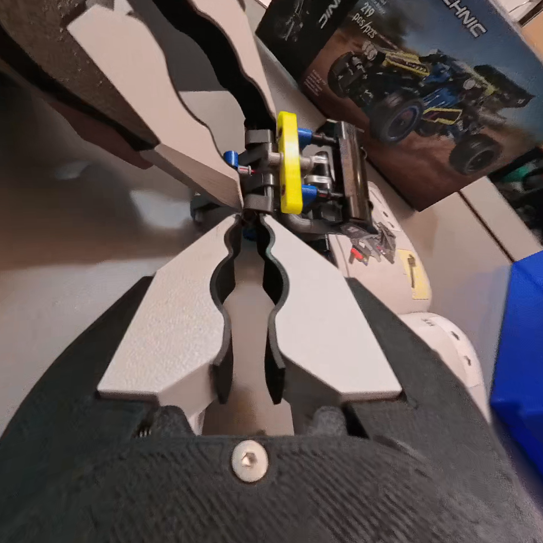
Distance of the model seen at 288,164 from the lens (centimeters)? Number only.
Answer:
14.4
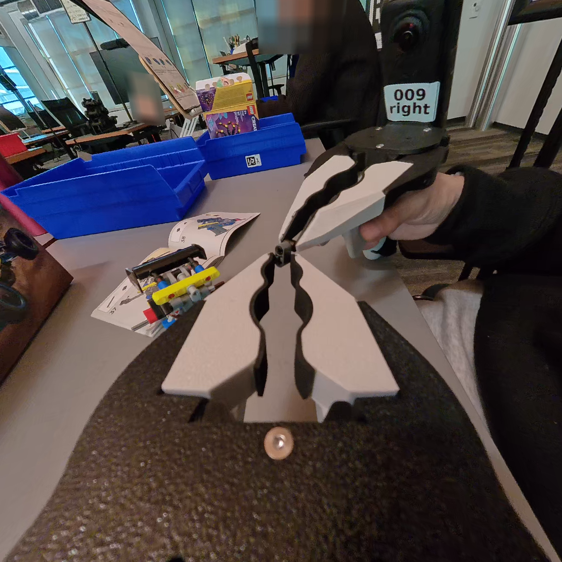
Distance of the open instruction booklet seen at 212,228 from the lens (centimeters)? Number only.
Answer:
34.9
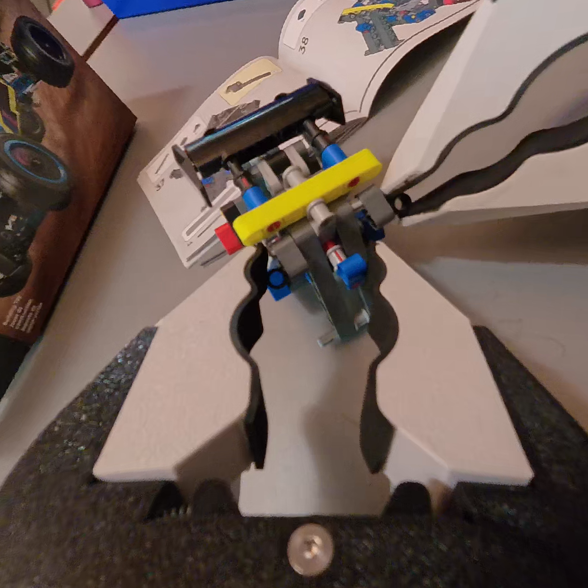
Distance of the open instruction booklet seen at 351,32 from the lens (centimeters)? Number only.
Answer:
22.2
